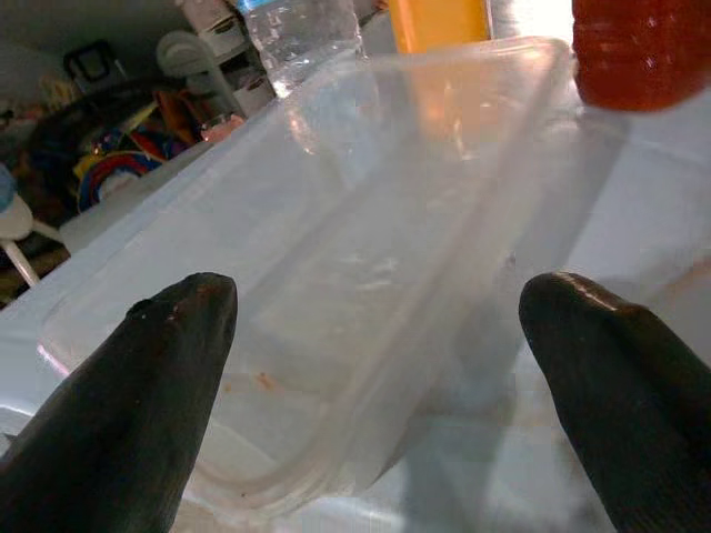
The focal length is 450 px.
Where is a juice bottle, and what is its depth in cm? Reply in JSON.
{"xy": [426, 24], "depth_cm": 23.1}
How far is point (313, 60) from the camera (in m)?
0.27
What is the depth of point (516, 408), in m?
0.12
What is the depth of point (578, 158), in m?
0.20
